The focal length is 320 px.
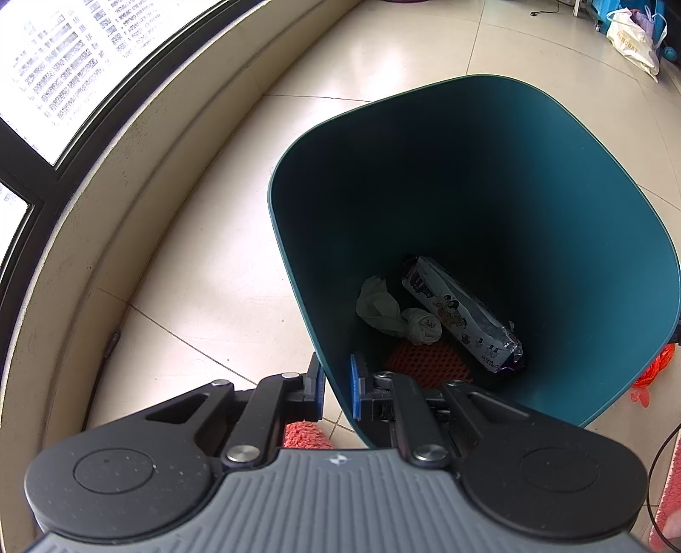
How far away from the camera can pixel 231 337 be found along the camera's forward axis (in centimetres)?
45.7

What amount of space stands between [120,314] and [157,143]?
33.8cm

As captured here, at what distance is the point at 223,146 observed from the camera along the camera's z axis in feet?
2.18

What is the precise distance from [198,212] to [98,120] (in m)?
0.28

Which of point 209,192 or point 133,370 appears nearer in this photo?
point 133,370

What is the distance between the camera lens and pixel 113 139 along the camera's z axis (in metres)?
0.44

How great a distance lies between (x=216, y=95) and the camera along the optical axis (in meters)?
0.60

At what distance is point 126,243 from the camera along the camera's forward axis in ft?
1.66

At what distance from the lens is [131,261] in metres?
0.53

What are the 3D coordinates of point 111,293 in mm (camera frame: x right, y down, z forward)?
(-417, 12, 494)

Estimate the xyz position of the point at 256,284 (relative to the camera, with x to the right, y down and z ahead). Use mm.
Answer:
(-124, -4, 487)

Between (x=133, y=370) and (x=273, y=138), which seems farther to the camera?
(x=273, y=138)

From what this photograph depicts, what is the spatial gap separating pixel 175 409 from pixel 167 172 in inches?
24.37

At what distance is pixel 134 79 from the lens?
44.3cm

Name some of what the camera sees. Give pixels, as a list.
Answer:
- teal bin (468, 169)
- silver snack packet (461, 314)
- orange net (425, 362)
- raised window ledge (106, 191)
- white wad (383, 310)

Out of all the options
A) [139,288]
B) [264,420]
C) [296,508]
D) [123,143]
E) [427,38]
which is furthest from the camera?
[427,38]

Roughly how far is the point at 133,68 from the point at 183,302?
497mm

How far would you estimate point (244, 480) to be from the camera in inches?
2.14
